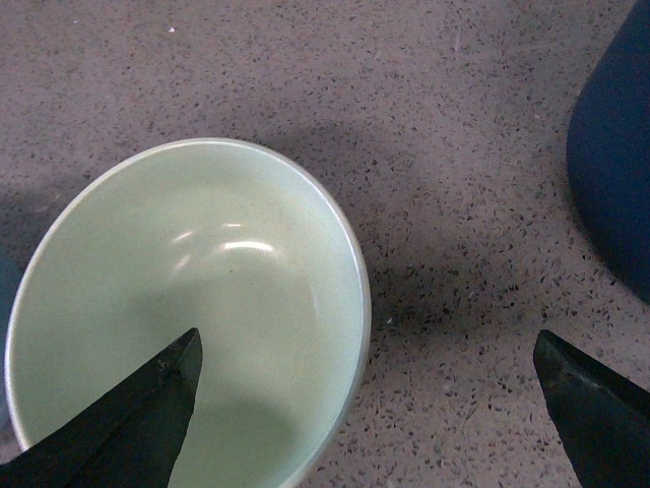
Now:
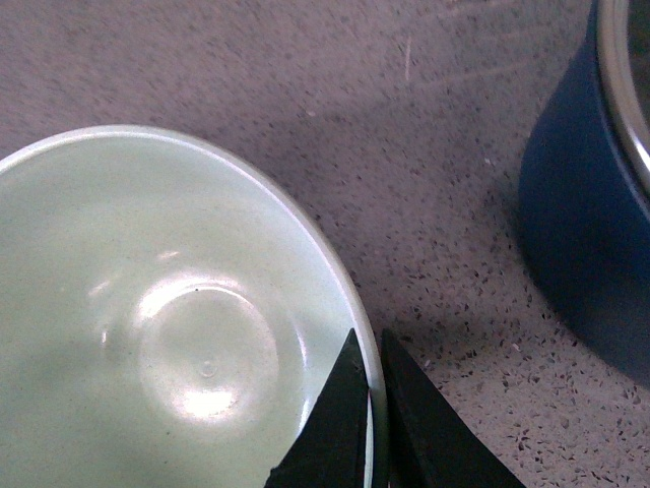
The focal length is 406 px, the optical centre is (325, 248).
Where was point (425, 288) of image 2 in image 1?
[472, 228]
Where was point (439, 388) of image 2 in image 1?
[481, 317]
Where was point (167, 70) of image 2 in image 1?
[238, 29]
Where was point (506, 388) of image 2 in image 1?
[545, 319]
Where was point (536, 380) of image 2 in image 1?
[574, 313]
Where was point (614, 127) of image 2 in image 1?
moved
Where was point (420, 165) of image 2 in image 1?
[473, 118]
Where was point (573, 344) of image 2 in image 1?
[611, 283]
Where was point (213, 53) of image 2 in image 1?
[282, 14]
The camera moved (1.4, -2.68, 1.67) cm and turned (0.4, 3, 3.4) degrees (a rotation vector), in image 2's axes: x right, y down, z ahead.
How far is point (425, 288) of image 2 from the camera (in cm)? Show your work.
In image 1: (472, 228)
Lens distortion: small
With the camera's turn undone = (472, 228) rotated by (-0.4, -3, -3.4) degrees = (447, 223)
Shift in y = 223 − 288 = -65 px
Pixels from centre = 223 − 248 = -25 px
Depth = (focal length × move down − pixels from centre × move ahead) ÷ shift = (406 × (-2.68) − (-25) × 1.67) ÷ (-65) = (-1088.08 − (-41.75)) ÷ (-65) = -1046.33 ÷ (-65) = 16.1 cm
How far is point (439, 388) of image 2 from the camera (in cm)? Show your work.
In image 1: (481, 317)
Lens distortion: small
With the camera's turn undone = (481, 317) rotated by (-0.4, -3, -3.4) degrees = (461, 310)
Shift in y = 310 − 388 = -78 px
Pixels from centre = 310 − 248 = 62 px
Depth = (focal length × move down − pixels from centre × move ahead) ÷ shift = (406 × (-2.68) − 62 × 1.67) ÷ (-78) = (-1088.08 − 103.54) ÷ (-78) = -1191.62 ÷ (-78) = 15.3 cm
